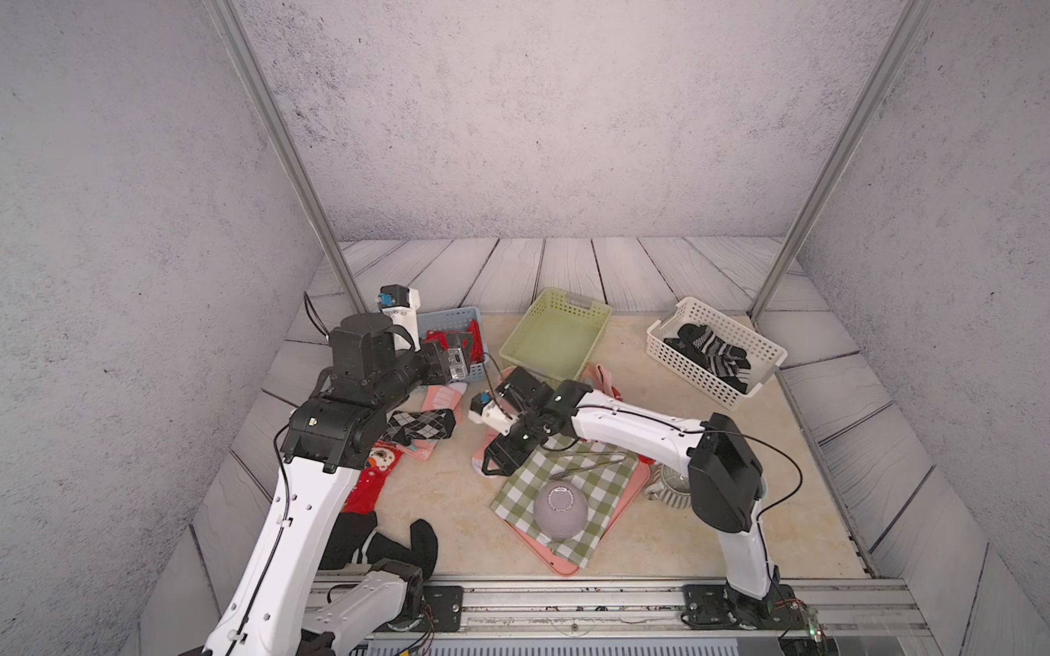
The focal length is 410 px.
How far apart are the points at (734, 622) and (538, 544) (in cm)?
36.8
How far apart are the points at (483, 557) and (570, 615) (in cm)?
19.3
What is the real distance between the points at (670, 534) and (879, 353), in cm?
55.5
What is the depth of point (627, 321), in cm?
123.5
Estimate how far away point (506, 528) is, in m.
0.832
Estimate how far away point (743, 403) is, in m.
1.000
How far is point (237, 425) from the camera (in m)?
0.747
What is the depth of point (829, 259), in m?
0.961
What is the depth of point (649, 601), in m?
0.761
